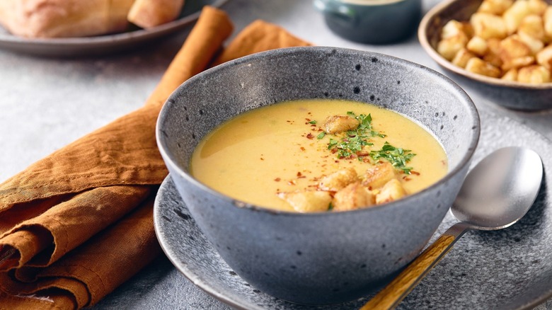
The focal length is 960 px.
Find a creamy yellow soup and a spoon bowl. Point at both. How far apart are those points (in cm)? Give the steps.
Creamy yellow soup: at (306, 150), depth ≈ 49.1 cm
Spoon bowl: at (499, 189), depth ≈ 52.3 cm
Offset in the image plane ≈ 10.8 cm
Depth offset = 52.3 - 49.1 = 3.2 cm
Total distance = √(offset in the image plane² + depth offset²) = √(10.8² + 3.2²) = 11.3 cm
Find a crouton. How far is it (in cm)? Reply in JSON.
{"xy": [308, 200], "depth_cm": 43.1}
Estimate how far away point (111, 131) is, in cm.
56.9
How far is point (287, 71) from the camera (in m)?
0.525
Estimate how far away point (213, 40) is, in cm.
67.5
